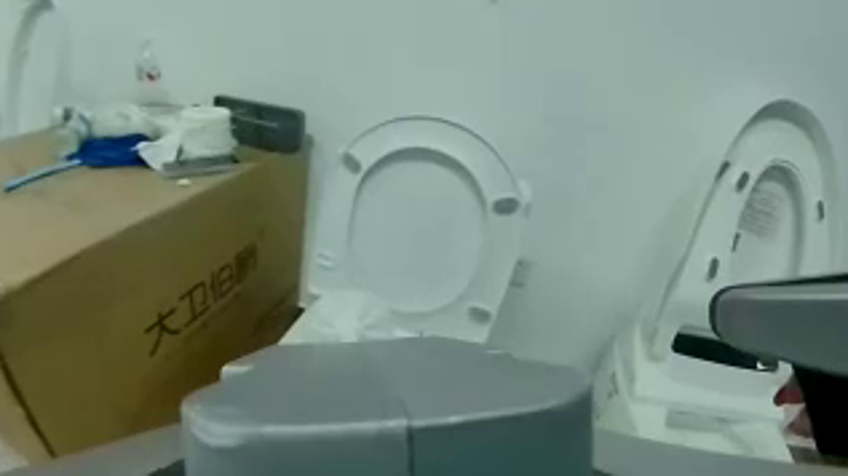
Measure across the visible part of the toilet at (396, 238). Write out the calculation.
Actual span ≈ 35.5 cm
Edges: (319, 219), (514, 267)
Span in pixels = √((514 - 319)² + (267 - 219)²) = 201 px
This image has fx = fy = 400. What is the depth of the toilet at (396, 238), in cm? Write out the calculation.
Depth = focal length · actual span / span in pixels = 400 · 35.5 / 201 = 70.6 cm
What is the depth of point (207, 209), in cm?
71.4
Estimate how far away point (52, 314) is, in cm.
43.4
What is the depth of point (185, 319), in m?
0.718
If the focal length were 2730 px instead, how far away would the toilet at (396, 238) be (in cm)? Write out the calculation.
Depth = focal length · actual span / span in pixels = 2730 · 35.5 / 201 = 482.2 cm
